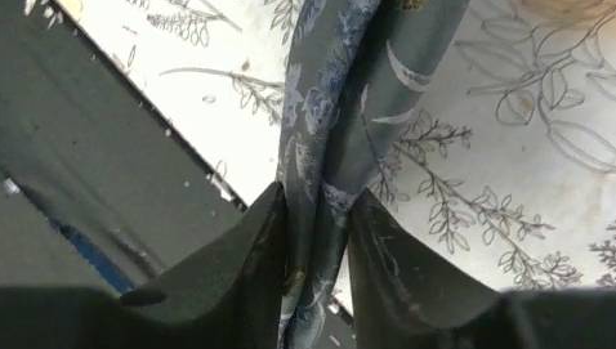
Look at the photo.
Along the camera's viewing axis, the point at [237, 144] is 16.2 centimetres out.
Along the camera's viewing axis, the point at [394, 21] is 10.6 centimetres out.
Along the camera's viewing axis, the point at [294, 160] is 12.3 centimetres out.
